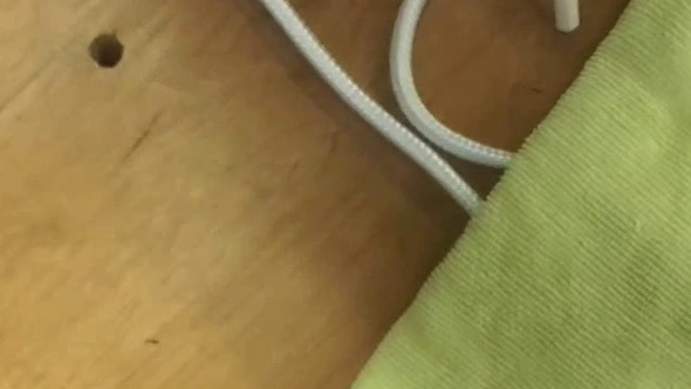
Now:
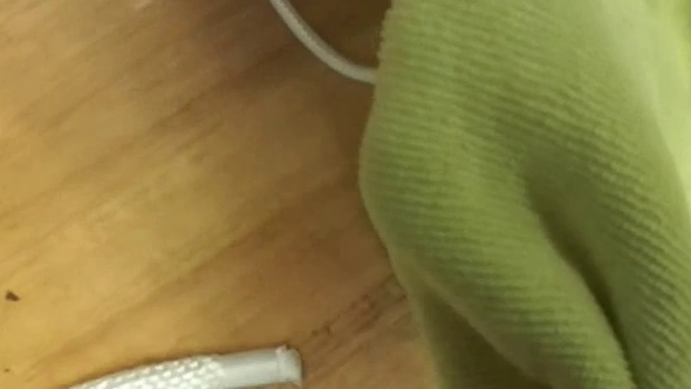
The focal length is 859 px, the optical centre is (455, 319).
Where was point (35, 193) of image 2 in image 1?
out of view
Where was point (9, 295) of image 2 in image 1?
out of view
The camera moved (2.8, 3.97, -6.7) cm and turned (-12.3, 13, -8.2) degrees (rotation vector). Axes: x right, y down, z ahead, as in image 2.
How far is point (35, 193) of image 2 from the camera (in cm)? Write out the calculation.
In image 1: out of view, so can't triangulate
Depth ≈ 30.1 cm
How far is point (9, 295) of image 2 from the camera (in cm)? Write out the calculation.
In image 1: out of view, so can't triangulate
Depth ≈ 30.9 cm
